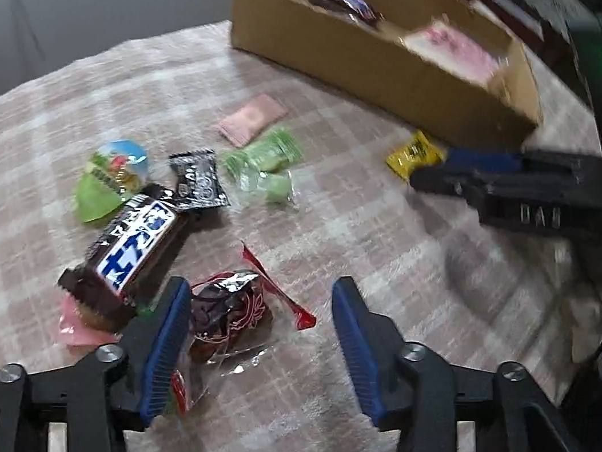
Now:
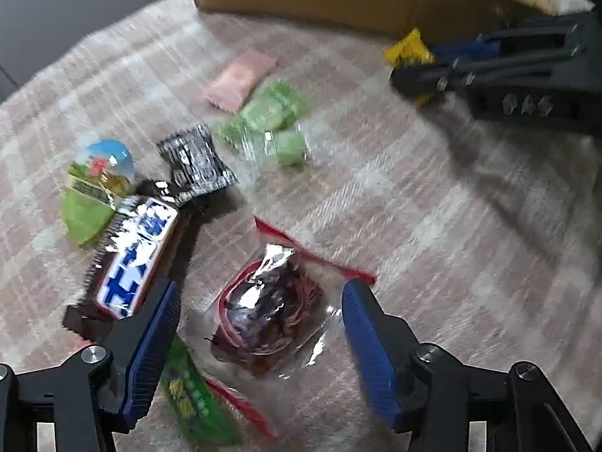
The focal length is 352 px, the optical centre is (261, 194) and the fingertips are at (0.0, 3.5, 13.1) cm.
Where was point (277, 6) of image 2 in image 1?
[298, 62]
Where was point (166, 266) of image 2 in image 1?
[156, 257]
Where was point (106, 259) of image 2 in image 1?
[110, 240]
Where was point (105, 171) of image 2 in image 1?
[123, 167]
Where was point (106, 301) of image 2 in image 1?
[103, 272]
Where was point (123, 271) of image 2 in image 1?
[122, 252]
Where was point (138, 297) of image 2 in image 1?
[130, 275]
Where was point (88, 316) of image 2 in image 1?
[84, 281]
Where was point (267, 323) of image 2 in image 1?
[215, 320]
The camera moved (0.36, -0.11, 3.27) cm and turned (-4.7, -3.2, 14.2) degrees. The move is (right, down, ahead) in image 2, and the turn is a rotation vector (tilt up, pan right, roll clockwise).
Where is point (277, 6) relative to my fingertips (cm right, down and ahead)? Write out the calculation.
In image 1: (298, 62)
Lens distortion: too large to triangulate
Depth ≈ 21.0 cm
Right of the camera ≈ 1.1 cm
Down from the camera ≈ -12.5 cm
From the fingertips = (right, down, depth) − fingertips = (1.1, -12.5, 21.0) − (0.0, 3.5, 13.1) = (1.1, -16.0, 7.9) cm
Is that point where the fingertips would close? no
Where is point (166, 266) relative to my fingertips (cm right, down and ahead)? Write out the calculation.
In image 1: (156, 257)
Lens distortion: small
Corrected for the turn = (156, 257) rotated by (4.7, 3.2, -14.2) degrees = (193, 248)
Shift in x = 193 − 166 = 27 px
Pixels from centre = 193 − 261 = -68 px
Depth = (focal length × move right − pixels from centre × move ahead) ÷ shift = (352 × 0.36 − (-68) × 3.27) ÷ 27 = (126.72 − (-222.36)) ÷ 27 = 349.08 ÷ 27 = 12.9 cm
Right of the camera ≈ -3.6 cm
Down from the camera ≈ 2.8 cm
From the fingertips = (right, down, depth) − fingertips = (-3.6, 2.8, 12.9) − (0.0, 3.5, 13.1) = (-3.6, -0.7, -0.2) cm
Is that point where the fingertips would close? maybe
